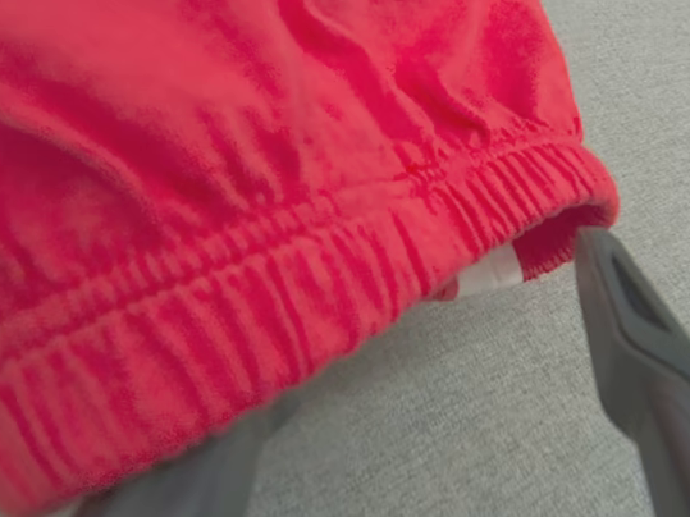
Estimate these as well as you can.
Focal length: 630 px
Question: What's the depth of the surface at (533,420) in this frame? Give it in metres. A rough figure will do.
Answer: 0.18 m.

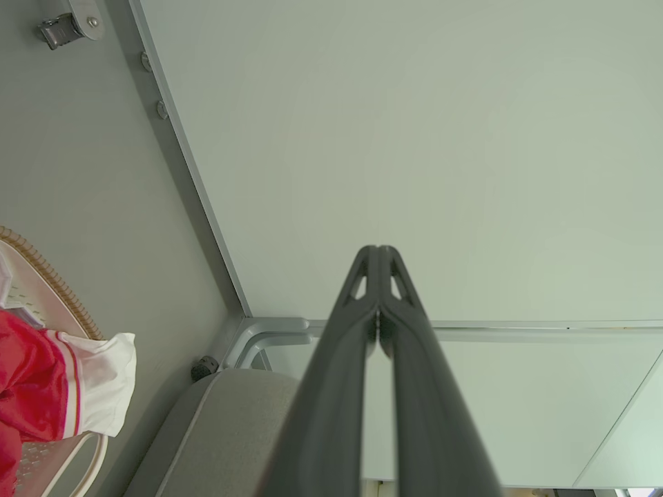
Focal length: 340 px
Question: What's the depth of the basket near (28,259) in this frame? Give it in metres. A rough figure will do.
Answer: 0.35 m.

